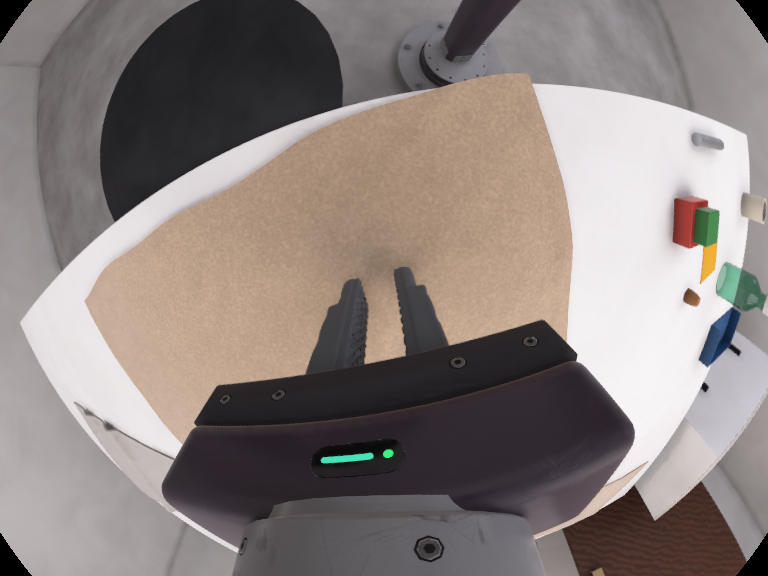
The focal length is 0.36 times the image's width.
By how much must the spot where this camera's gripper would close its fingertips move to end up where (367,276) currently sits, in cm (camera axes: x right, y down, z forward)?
(-1.0, -1.0, 2.0)

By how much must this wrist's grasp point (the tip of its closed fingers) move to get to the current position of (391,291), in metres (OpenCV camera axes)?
(0.008, 0.002, 0.024)

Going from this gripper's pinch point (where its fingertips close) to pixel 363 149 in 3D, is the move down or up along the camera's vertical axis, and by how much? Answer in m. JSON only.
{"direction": "up", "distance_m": 0.095}

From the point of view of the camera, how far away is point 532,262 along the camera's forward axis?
203 millimetres

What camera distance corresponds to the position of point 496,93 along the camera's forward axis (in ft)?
0.500

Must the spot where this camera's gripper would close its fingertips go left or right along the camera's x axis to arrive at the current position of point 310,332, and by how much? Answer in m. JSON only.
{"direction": "left", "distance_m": 0.060}

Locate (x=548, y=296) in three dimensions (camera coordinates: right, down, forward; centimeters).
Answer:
(14.7, 0.8, 21.5)

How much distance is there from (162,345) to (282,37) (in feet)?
1.098

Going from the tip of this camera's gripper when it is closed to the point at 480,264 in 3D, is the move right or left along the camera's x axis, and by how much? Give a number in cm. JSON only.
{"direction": "right", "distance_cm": 7.7}

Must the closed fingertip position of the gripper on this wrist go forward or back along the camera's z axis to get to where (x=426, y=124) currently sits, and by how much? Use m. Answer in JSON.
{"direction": "back", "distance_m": 0.023}

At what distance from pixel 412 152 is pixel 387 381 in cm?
15.7

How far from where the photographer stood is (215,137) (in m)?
0.192

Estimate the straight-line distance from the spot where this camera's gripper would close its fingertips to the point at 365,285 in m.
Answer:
0.026

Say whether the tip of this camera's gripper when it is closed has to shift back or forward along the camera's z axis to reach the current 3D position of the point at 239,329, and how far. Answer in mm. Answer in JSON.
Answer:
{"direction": "forward", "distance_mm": 37}

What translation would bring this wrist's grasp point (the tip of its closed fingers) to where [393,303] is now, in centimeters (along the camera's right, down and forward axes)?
(1.0, 1.1, 2.7)

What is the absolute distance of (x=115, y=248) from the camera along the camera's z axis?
191 mm

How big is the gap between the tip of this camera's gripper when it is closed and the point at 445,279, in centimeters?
5.4

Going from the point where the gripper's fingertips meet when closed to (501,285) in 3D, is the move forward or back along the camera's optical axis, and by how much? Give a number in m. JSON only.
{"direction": "forward", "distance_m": 0.025}

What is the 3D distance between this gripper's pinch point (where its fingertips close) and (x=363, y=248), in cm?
3.4

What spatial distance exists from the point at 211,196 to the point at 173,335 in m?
0.155
